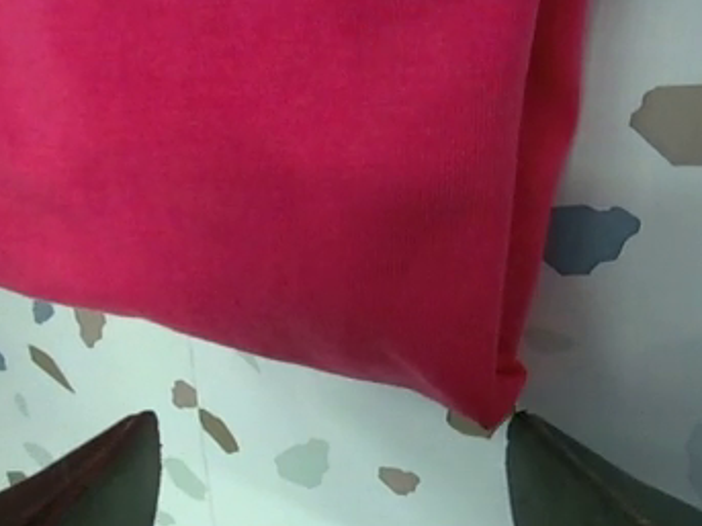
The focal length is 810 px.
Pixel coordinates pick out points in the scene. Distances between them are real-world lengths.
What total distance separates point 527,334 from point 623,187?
3.2cm

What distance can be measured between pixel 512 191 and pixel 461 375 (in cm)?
3.1

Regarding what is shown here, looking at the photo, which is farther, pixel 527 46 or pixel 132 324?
pixel 132 324

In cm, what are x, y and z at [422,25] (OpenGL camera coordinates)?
(0.9, 3.1, -11.0)

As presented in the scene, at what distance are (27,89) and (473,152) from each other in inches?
3.06

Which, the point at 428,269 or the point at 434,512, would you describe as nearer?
the point at 428,269

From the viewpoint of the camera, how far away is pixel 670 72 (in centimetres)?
11.3

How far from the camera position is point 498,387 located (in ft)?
0.432

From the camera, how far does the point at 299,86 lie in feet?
0.388

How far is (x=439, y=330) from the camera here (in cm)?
12.6

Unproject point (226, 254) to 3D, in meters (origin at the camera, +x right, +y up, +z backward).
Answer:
(-0.021, 0.001, -0.134)

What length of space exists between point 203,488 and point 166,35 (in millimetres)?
131

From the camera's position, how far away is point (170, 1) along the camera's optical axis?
0.122 m

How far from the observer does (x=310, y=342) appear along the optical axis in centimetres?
13.7

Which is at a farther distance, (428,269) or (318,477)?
(318,477)

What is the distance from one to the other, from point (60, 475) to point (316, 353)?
1.89 inches

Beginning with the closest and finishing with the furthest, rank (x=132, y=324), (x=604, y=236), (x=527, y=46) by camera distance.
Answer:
(x=527, y=46)
(x=604, y=236)
(x=132, y=324)

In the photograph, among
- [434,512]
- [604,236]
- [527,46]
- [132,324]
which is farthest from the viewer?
[132,324]

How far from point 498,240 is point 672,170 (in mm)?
27

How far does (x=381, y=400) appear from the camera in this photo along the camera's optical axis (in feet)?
0.545

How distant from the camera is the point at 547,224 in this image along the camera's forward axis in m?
0.127

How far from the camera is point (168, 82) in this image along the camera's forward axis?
0.414 ft

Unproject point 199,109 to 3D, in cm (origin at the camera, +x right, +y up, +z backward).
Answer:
(-2.3, 2.3, -12.6)
